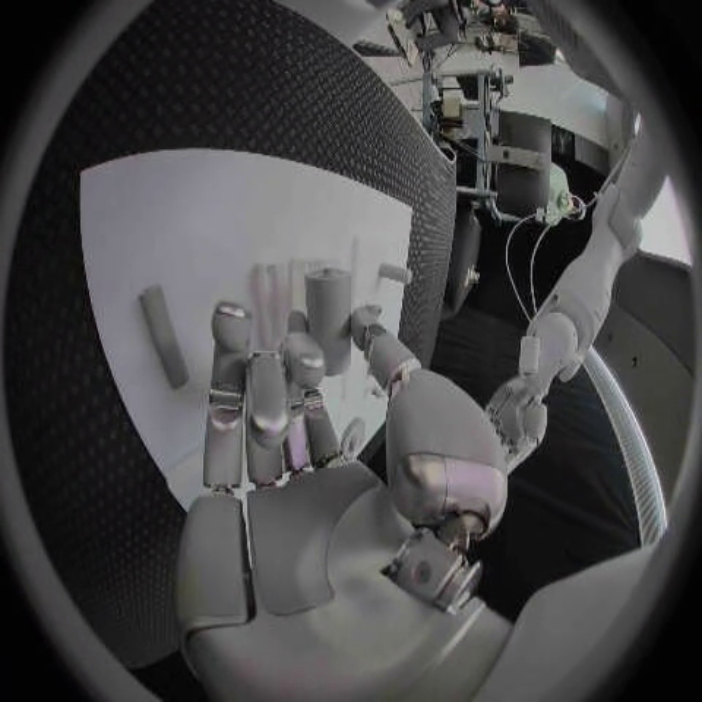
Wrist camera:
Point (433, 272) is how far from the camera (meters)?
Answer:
about 0.47 m
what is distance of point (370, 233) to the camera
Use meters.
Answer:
about 0.22 m
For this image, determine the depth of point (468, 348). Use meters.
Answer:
about 1.62 m
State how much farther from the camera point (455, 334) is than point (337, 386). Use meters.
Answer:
about 1.53 m
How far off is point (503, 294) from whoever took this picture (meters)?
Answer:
about 2.01 m
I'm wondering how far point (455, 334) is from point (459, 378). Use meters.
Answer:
about 0.60 m
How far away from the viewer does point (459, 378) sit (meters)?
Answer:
about 1.32 m
